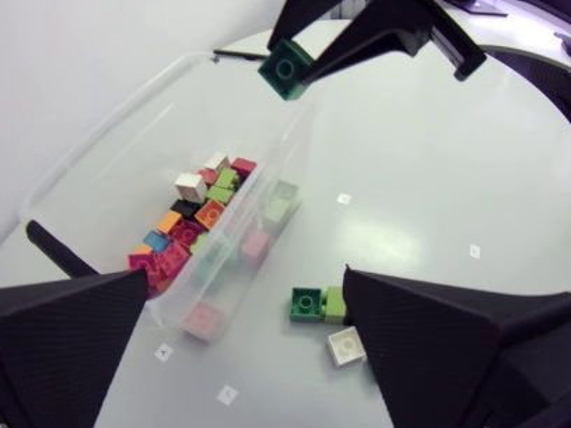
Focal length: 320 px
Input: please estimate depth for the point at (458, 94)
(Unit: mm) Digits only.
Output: 576
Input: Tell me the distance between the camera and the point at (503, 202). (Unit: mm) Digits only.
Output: 407
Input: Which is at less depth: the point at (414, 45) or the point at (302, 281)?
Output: point at (414, 45)
